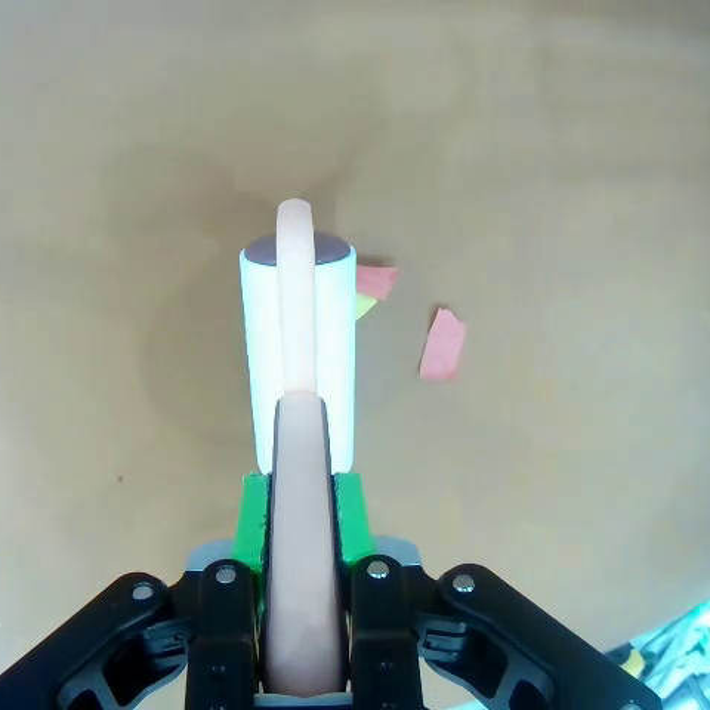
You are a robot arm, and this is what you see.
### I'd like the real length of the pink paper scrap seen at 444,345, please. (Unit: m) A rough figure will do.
0.04 metres

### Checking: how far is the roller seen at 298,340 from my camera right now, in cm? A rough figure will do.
16 centimetres

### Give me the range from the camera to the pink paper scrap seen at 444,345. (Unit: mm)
264 millimetres

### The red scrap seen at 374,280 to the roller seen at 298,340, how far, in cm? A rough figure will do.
9 centimetres

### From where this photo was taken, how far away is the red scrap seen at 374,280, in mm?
245 millimetres

